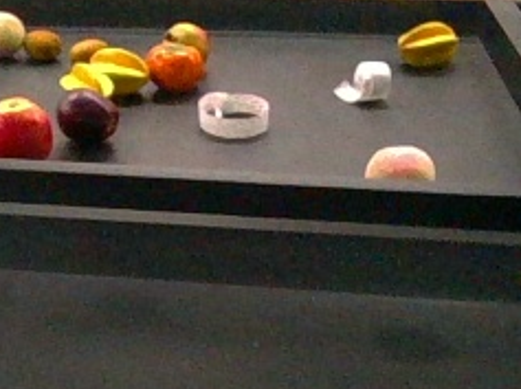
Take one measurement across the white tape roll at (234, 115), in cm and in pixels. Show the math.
Actual size ≈ 9.5 cm
Edges: (198, 117), (269, 117)
Size in pixels = 269 - 198 = 71 px
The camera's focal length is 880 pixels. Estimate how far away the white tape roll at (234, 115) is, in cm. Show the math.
Distance from the camera = focal length · actual size / size in pixels = 880 · 9.5 / 71 = 117.7 cm
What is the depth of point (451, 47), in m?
1.36
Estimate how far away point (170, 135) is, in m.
1.18
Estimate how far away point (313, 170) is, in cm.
109.1
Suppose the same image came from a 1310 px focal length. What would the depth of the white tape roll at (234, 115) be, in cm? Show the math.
Distance from the camera = focal length · actual size / size in pixels = 1310 · 9.5 / 71 = 175.3 cm
